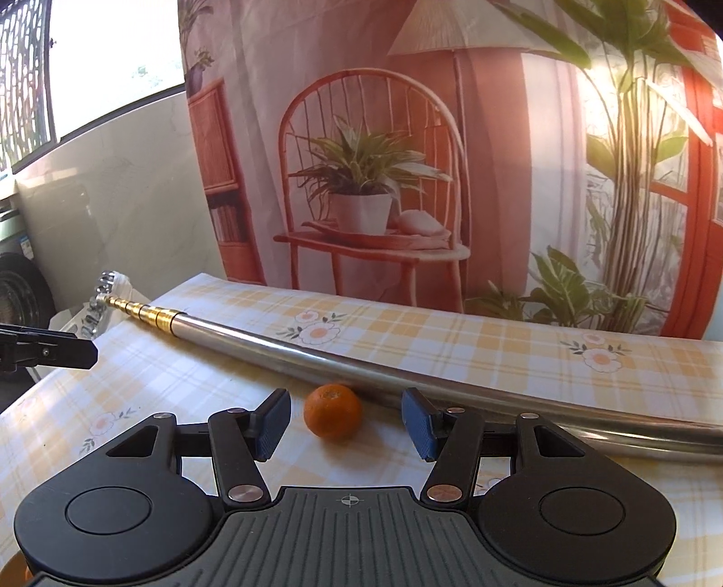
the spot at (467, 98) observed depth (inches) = 17.1
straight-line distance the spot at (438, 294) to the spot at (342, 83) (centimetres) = 45.2
